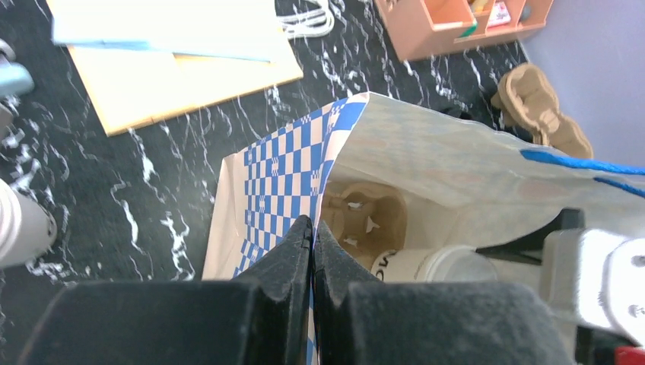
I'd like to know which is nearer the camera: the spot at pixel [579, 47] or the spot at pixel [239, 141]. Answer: spot at pixel [239, 141]
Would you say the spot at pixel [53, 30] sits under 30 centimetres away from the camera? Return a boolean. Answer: False
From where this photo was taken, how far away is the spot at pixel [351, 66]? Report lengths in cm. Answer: 51.5
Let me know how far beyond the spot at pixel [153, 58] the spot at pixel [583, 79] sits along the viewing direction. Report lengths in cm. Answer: 21.3
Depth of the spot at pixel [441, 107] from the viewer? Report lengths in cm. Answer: 55.8
